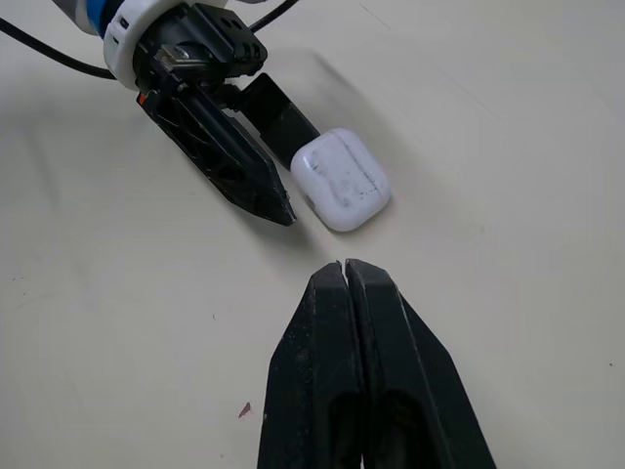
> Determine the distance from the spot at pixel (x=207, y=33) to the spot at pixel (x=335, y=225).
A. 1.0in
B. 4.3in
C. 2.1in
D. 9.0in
B
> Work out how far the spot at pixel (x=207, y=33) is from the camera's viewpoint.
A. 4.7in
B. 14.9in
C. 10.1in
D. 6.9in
D
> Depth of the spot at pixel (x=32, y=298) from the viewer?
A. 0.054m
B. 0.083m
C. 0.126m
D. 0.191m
D
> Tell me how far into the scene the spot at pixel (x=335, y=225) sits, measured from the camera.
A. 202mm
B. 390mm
A
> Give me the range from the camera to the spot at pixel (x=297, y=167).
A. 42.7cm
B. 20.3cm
B
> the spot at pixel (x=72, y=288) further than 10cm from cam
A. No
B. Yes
B
